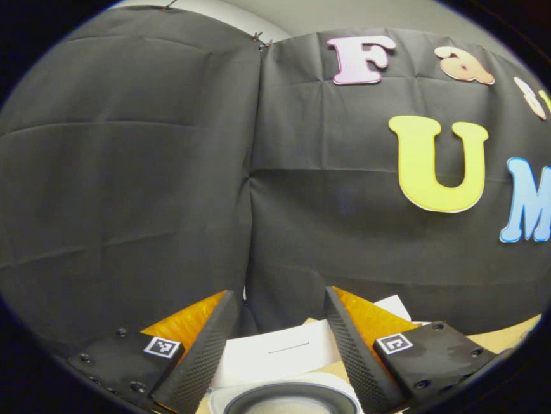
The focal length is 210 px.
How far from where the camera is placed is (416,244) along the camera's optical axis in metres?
0.42

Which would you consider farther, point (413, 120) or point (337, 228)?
point (337, 228)

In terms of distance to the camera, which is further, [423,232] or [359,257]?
[359,257]

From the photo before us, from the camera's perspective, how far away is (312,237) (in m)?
0.57

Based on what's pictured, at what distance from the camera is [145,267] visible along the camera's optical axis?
16.68 inches

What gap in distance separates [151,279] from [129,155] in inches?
14.23

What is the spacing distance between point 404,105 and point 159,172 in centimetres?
64.5

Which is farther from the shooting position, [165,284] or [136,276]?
[165,284]

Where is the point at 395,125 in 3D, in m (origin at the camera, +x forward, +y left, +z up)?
(0.405, -0.300, 0.231)

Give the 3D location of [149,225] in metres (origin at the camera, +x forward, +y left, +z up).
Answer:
(0.428, 0.309, -0.053)

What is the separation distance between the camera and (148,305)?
426mm

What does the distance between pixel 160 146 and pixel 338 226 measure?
515 millimetres

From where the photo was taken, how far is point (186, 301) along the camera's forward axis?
520mm

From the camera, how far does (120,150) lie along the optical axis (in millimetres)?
338

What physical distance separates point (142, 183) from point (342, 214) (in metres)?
0.51

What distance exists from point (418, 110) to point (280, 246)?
0.59 metres

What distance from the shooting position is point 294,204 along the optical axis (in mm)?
591

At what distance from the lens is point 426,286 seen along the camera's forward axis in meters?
0.41

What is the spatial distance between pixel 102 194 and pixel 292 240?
529 millimetres

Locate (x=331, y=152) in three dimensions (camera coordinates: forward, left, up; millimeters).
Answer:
(512, -150, 165)

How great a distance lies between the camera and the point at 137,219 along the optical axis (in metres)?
0.40
